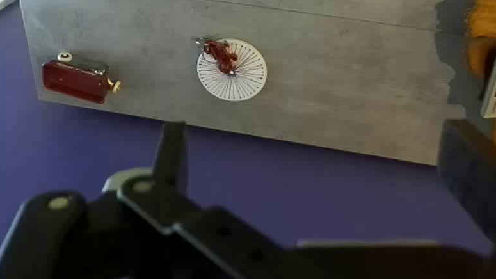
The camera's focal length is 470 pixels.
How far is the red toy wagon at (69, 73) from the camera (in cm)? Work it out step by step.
True size ≈ 10.9 cm
Edge pixels: (42, 66), (117, 88)
Size in the image = √((117 - 42)² + (88 - 66)²) = 78 px
Depth = focal length × true size / size in the image = 470 × 10.9 / 78 = 65.7 cm
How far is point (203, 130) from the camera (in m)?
0.785
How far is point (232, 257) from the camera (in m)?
0.084
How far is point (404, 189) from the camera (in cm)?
70.4
